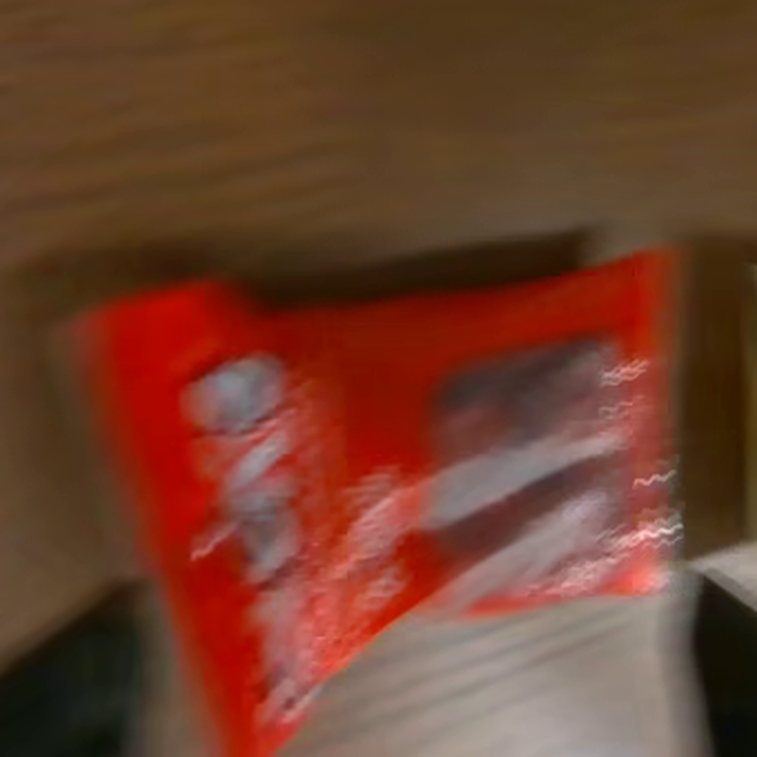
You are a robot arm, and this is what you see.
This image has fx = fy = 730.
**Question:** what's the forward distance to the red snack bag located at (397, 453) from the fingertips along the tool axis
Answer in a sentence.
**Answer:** That'd be 0.079 metres.

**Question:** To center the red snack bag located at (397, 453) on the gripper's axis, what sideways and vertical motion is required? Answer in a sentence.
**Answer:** In the gripper frame, pointing the fingers straight at the red snack bag located at (397, 453) calls for a shift of 0.005 metres to the left and 0.027 metres down.

